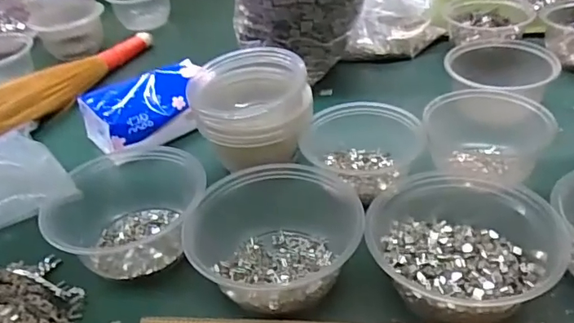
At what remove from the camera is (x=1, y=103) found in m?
0.609

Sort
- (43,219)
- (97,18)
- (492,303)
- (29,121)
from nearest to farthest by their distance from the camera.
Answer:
(492,303) → (43,219) → (29,121) → (97,18)

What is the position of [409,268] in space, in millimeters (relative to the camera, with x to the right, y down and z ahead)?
(88, 77, 371)

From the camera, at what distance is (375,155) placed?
526 millimetres

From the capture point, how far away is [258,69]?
0.533 m

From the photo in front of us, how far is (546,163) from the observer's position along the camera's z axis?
47.9cm

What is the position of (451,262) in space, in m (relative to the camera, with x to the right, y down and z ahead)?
(0.118, 0.072, 0.372)

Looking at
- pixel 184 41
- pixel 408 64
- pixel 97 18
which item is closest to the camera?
pixel 408 64

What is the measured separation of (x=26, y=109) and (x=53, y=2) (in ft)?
0.769

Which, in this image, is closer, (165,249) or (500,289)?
(500,289)

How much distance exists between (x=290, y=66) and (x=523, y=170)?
0.241 metres

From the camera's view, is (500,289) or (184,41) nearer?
(500,289)

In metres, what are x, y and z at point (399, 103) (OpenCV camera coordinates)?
(0.157, -0.081, 0.720)

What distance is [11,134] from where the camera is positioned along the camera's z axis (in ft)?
1.925

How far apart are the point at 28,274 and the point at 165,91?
24.3 centimetres

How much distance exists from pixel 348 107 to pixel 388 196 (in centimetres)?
12.4

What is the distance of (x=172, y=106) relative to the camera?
582mm

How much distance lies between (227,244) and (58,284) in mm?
144

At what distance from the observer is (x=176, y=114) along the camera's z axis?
0.584 m

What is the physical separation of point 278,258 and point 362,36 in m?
0.408

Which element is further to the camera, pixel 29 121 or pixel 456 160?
pixel 29 121

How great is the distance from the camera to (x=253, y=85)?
539mm

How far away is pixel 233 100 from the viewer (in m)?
0.535
